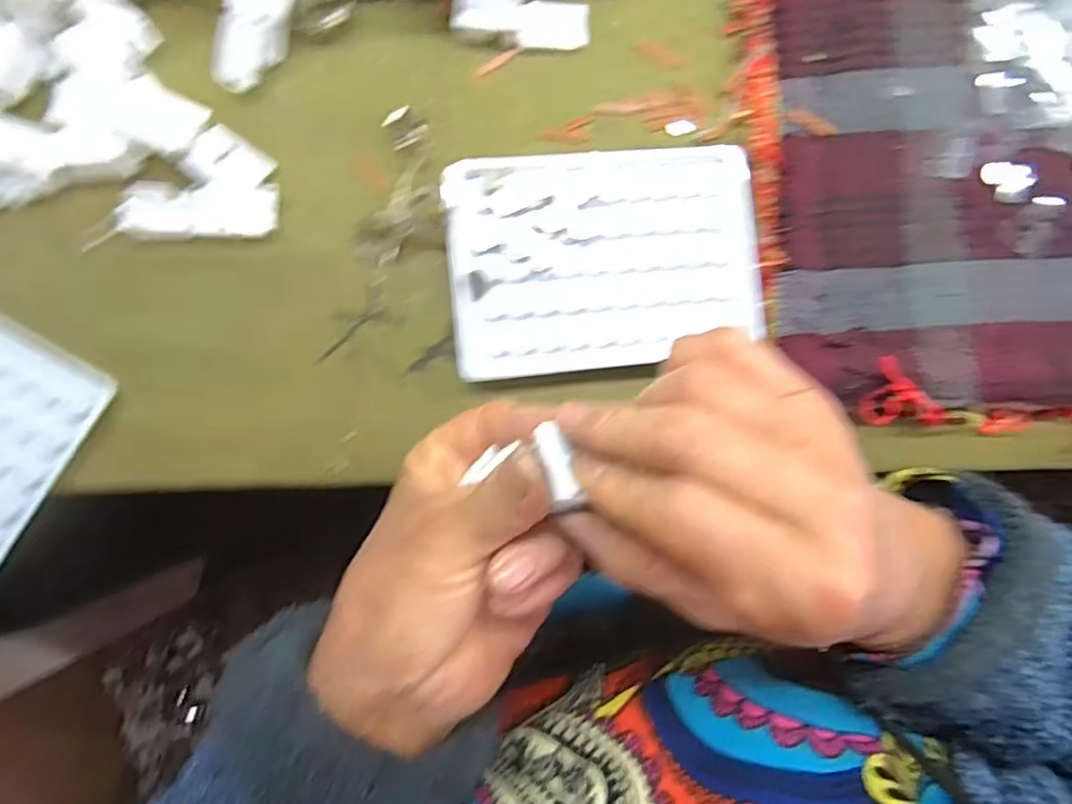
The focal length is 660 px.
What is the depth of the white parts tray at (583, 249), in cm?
29.0
